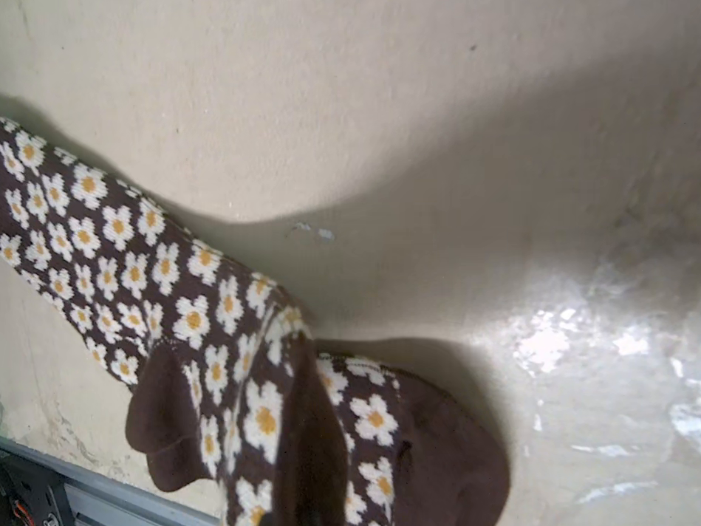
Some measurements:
The real-world distance between point (485, 289) and point (646, 283) is approximately 4.0 cm.
Measured from the camera, point (611, 55) is 12.6 cm away.
Relative to the camera, point (434, 347) sits at a depth of 17.1 cm.
From the viewpoint of this photo, point (681, 255) is 13.2 cm away.
From where the picture was taken, point (467, 63) is about 14.1 cm away.
Along the camera's viewing axis, point (485, 289) is 15.7 cm out.
Point (646, 283) sits 13.8 cm from the camera.
In camera coordinates, point (152, 175) has a depth of 21.3 cm.
